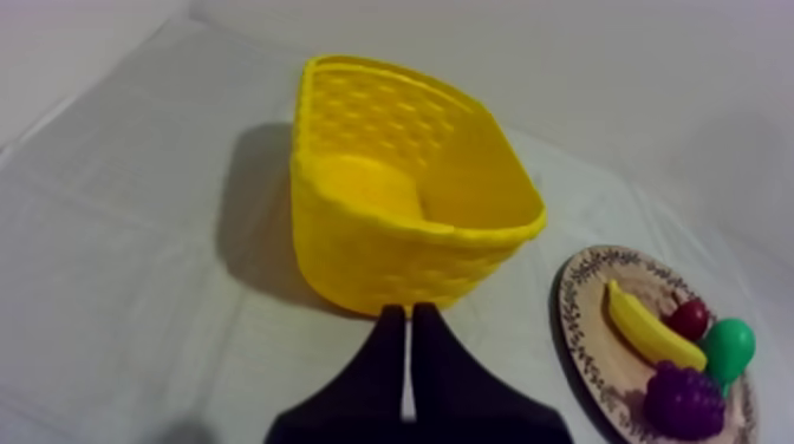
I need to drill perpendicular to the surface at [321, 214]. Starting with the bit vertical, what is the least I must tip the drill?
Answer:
79°
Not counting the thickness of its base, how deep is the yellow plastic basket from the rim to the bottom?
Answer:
11.2 cm
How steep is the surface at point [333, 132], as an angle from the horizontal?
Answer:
82°
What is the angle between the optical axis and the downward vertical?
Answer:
51°
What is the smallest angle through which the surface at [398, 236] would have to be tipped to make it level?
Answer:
86°
